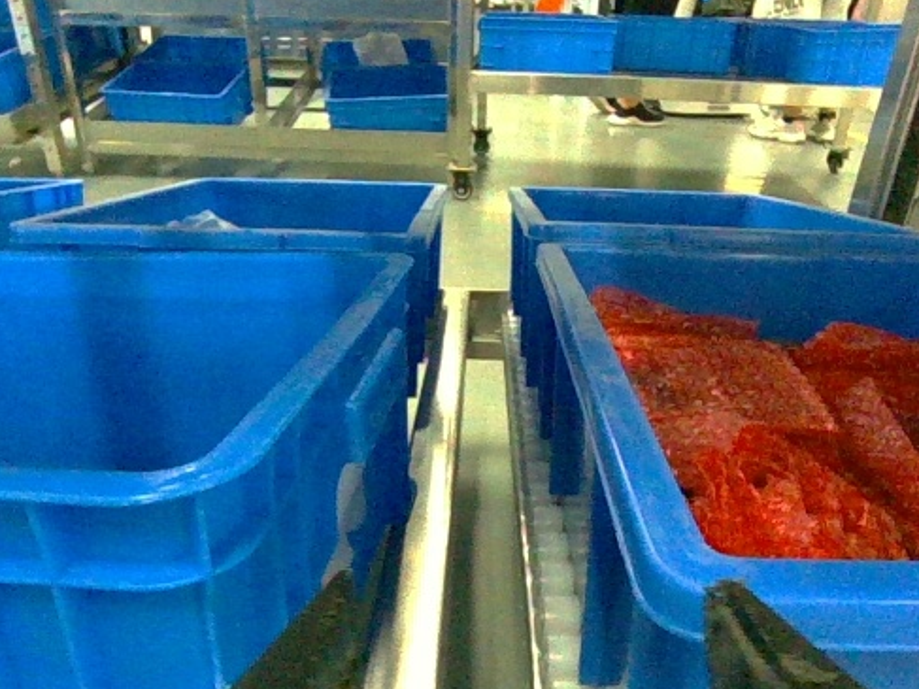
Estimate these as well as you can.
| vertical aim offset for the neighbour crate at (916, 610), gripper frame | down by 0.055 m |
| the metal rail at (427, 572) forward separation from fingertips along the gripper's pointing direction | 0.292 m |
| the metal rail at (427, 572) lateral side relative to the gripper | left |
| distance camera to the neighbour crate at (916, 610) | 0.173 m |
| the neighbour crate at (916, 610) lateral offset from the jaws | right by 0.095 m |
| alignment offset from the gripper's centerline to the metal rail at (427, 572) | left by 0.034 m; down by 0.258 m |
